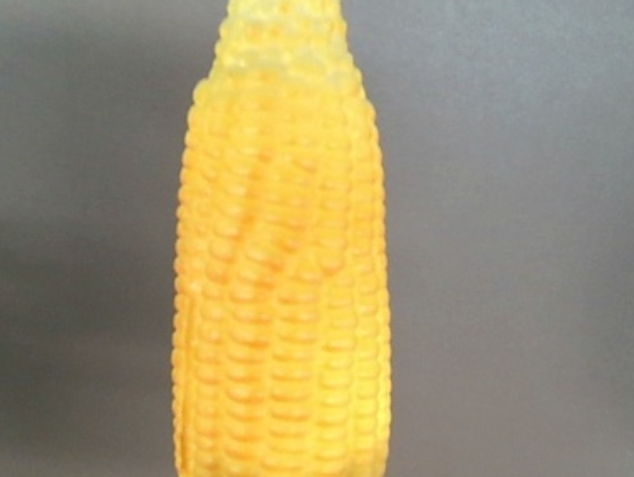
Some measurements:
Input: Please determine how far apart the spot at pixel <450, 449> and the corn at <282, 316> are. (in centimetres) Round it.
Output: 35 centimetres
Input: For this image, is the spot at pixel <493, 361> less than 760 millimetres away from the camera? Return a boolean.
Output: true
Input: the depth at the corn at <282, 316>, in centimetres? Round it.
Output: 12 centimetres
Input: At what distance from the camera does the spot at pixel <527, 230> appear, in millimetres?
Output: 391 millimetres
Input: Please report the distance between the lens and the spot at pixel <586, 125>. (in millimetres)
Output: 374 millimetres
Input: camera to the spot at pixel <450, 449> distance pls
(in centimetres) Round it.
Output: 43 centimetres
